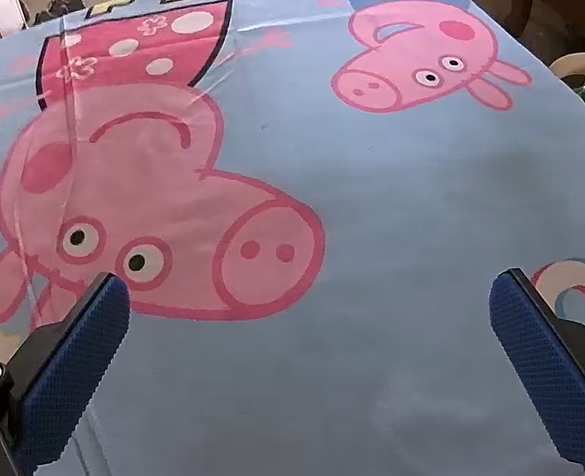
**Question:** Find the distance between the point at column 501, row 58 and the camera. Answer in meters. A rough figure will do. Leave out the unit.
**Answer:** 0.34

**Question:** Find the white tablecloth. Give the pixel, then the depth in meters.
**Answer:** No white tablecloth in view.

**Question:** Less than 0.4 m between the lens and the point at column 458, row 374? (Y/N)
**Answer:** Y.

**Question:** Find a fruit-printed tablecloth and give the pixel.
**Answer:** Not found.

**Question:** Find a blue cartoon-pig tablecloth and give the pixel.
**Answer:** column 379, row 187

